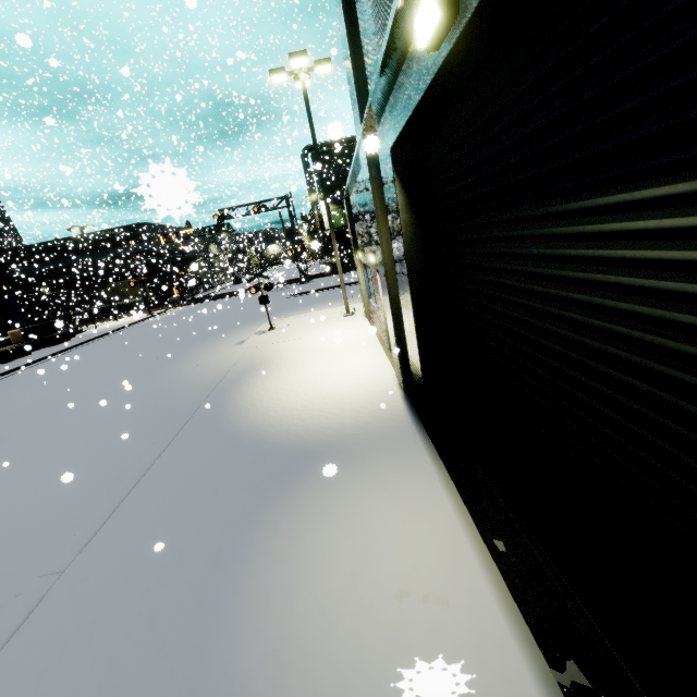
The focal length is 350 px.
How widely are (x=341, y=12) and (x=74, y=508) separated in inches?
374

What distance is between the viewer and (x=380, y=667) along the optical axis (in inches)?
108

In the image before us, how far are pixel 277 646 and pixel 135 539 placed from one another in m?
2.74

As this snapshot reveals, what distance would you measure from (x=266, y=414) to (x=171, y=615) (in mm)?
4333

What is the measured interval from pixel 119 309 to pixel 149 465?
45.9 metres

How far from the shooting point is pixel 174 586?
383 centimetres

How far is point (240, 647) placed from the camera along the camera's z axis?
121 inches

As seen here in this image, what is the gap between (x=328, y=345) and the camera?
12.0 metres

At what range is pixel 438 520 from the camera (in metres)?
4.00

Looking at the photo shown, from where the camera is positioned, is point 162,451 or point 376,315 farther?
point 376,315

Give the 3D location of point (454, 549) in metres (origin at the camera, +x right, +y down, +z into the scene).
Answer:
(1.10, 2.08, 3.61)

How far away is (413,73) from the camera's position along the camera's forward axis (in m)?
3.42

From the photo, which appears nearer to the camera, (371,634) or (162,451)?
(371,634)

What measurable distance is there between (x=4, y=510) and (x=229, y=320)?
1832 centimetres

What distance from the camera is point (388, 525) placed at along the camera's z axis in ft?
13.3

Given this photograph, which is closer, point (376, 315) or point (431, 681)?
point (431, 681)

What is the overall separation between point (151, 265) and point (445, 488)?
5168 cm

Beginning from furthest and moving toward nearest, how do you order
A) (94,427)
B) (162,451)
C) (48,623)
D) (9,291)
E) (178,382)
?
(9,291) > (178,382) > (94,427) > (162,451) > (48,623)

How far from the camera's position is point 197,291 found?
2329 inches

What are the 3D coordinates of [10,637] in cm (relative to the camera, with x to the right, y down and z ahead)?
(-350, 299, 361)

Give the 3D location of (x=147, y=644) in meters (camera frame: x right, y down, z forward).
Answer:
(-1.88, 2.77, 3.27)

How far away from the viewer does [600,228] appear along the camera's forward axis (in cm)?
191

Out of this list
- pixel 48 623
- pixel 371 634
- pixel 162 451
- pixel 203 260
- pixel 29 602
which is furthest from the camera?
pixel 203 260
